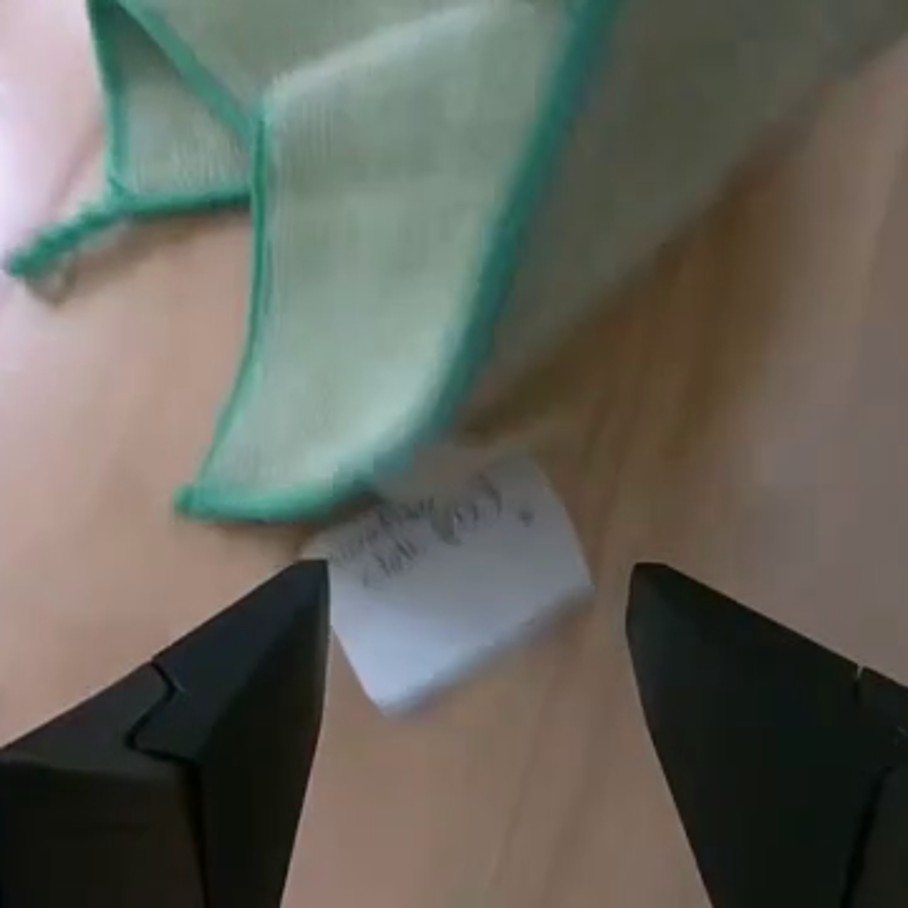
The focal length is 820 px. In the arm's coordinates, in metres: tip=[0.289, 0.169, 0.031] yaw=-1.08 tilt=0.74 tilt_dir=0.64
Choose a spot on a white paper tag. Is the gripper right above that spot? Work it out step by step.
White paper tag: at (455, 566)
Going straight down, the gripper lands at: (508, 654)
Offset right in the image: about -0.009 m
Offset up in the image: about 0.017 m
Image right, in the arm's axes = (cos(yaw), sin(yaw)) = (cos(-1.08), sin(-1.08)) = (0.471, -0.882)
Image up, in the arm's axes = (-sin(yaw), cos(yaw)) = (0.882, 0.471)
Move = offset right * image right + offset up * image up = -0.009 * (0.471, -0.882) + 0.017 * (0.882, 0.471) = (0.011, 0.016) m
Goal = tip + move = (0.289, 0.169) + (0.011, 0.016) = (0.300, 0.185) m
Length of the move = sqrt(0.011^2 + 0.016^2) = 0.019 m
Lined up (within 0.02 m)? 0.019 < 0.02, so yes
